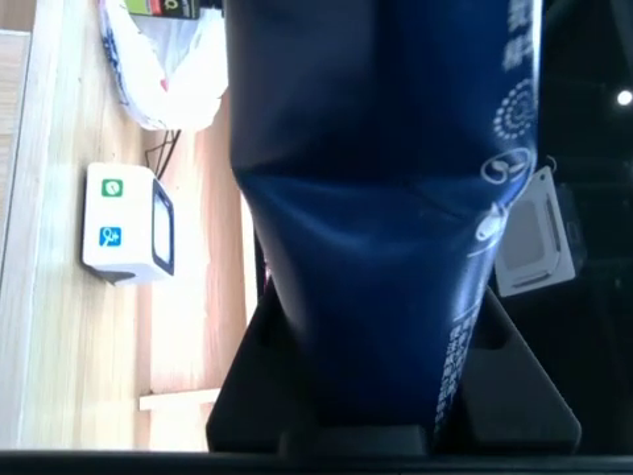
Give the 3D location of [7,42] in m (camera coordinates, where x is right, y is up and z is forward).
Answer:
(-0.223, 0.141, 0.321)

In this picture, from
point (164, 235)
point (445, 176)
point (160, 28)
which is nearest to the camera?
point (445, 176)

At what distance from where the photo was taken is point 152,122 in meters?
0.545

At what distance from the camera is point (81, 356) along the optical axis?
0.358 metres

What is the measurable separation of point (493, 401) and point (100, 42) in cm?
51.9

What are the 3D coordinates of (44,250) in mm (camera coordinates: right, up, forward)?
(-179, -8, 292)

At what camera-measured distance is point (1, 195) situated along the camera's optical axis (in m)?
0.285

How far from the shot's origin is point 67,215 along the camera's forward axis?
340 millimetres

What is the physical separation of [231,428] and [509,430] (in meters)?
0.042

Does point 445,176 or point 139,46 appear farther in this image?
point 139,46

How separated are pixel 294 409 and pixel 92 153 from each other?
41.7 centimetres

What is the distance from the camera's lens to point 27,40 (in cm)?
32.3

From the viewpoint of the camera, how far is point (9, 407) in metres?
0.248

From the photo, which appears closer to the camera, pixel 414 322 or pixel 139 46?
pixel 414 322

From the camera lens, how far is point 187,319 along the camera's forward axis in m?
0.742

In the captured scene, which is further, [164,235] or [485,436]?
[164,235]

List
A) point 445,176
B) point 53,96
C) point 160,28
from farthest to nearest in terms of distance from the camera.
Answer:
point 160,28 → point 53,96 → point 445,176

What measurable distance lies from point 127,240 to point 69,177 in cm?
6.5

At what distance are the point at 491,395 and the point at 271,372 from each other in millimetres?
37

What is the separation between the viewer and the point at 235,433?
0.067 metres

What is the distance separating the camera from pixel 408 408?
0.066 m

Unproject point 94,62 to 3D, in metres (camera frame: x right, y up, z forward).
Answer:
(-0.215, 0.170, 0.427)

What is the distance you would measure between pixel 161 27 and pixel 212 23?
72mm
